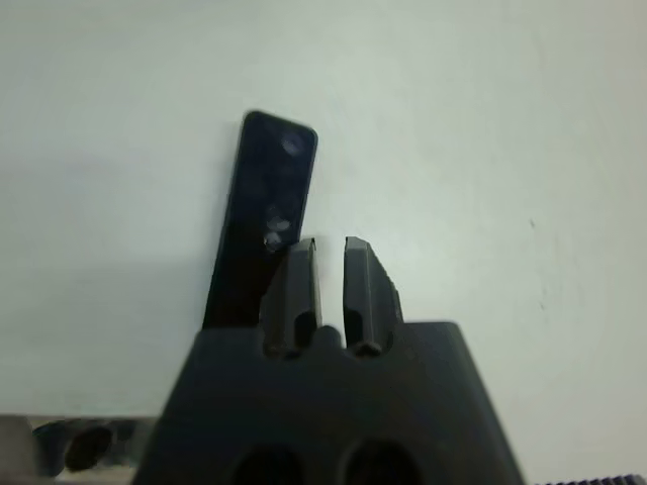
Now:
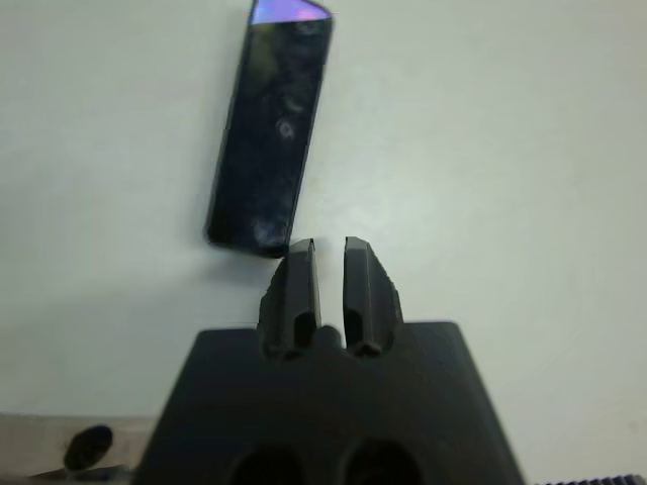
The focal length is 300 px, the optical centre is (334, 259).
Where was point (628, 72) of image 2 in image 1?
[630, 187]
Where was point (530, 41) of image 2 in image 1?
[501, 149]
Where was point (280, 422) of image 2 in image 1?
on the gripper
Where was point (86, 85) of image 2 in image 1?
[11, 150]
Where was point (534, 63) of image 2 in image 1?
[503, 171]
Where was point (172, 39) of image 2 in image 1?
[101, 117]
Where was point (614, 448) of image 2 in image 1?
out of view
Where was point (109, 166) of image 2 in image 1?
[13, 223]
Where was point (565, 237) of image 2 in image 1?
[518, 357]
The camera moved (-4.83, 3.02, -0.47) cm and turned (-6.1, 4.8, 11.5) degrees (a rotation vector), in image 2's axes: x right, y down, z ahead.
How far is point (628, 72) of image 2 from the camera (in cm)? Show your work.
Same point in image 1: (630, 187)
Lens distortion: too large to triangulate
Depth by eye ≈ 20.8 cm
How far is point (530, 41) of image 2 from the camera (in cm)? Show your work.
Same point in image 1: (501, 149)
Lens distortion: small
Without the rotation = (501, 149) rotated by (6.1, -4.8, -11.5) degrees = (449, 87)
Shift in x = 449 − 530 = -81 px
Pixels from centre = 449 − 334 = 115 px
Depth = (focal length × move right − pixels from centre × move ahead) / shift = (300 × (-4.83) − 115 × (-0.47)) / (-81) = (-1449 − (-54.05)) / (-81) = -1394.95 / (-81) = 17.2 cm
